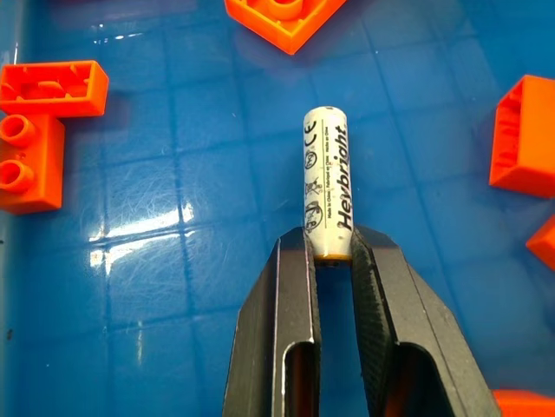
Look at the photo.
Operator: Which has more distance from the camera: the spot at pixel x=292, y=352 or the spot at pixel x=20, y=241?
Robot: spot at pixel x=20, y=241
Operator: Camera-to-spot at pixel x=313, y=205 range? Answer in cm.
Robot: 9.8
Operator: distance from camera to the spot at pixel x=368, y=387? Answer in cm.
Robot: 7.3
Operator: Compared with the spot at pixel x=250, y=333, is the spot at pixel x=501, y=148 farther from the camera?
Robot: Yes.
